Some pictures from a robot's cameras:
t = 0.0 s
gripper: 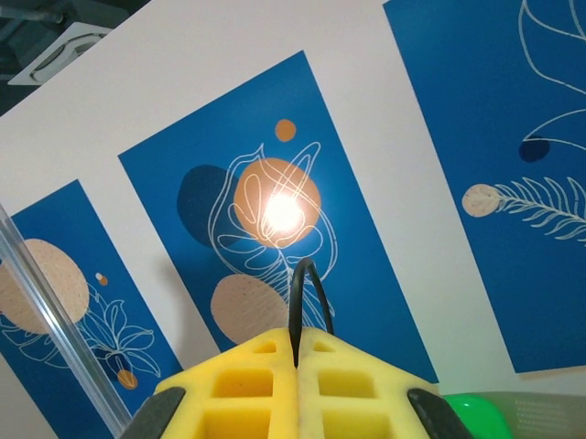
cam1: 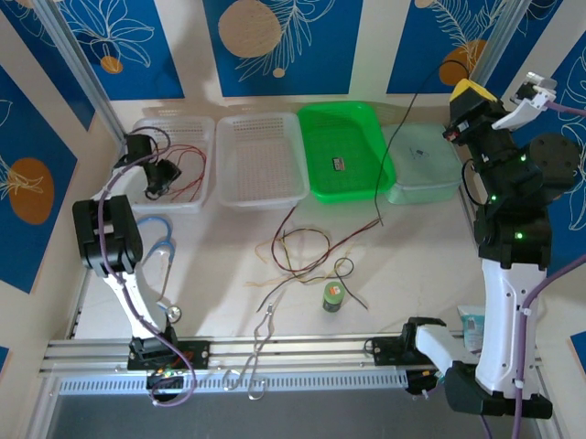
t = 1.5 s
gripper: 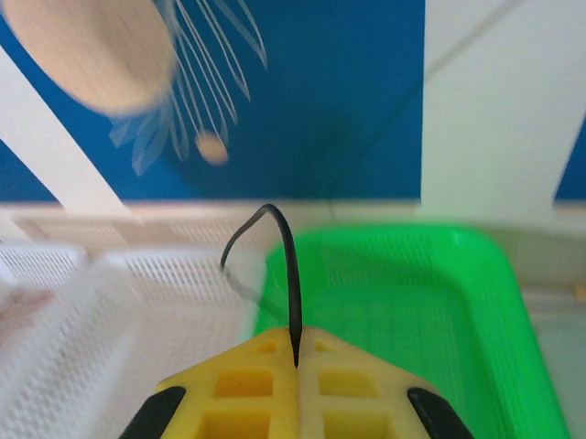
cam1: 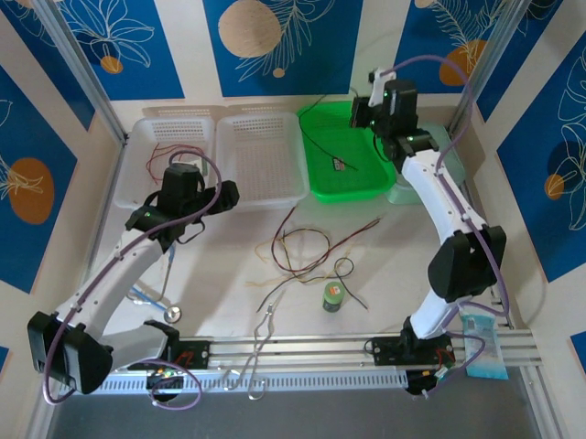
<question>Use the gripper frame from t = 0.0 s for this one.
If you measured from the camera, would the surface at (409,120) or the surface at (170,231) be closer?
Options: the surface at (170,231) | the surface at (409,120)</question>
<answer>the surface at (409,120)</answer>
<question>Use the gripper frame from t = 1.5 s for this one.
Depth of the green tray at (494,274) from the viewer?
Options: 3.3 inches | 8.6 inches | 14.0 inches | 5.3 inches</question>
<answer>14.0 inches</answer>
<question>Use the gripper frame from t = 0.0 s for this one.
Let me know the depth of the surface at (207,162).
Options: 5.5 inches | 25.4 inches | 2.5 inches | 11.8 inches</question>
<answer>25.4 inches</answer>
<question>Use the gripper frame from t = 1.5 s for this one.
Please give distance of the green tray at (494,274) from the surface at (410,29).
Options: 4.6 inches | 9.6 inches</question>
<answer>9.6 inches</answer>
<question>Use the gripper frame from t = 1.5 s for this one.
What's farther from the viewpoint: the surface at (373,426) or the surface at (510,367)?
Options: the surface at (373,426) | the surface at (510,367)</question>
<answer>the surface at (510,367)</answer>
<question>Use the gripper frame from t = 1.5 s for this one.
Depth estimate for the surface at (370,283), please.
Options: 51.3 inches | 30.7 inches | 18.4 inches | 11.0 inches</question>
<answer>18.4 inches</answer>
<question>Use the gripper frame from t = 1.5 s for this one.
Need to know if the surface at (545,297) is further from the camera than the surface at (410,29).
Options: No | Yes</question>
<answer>Yes</answer>
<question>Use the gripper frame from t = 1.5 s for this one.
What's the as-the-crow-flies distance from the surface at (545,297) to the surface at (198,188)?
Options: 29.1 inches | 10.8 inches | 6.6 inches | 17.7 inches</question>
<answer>17.7 inches</answer>
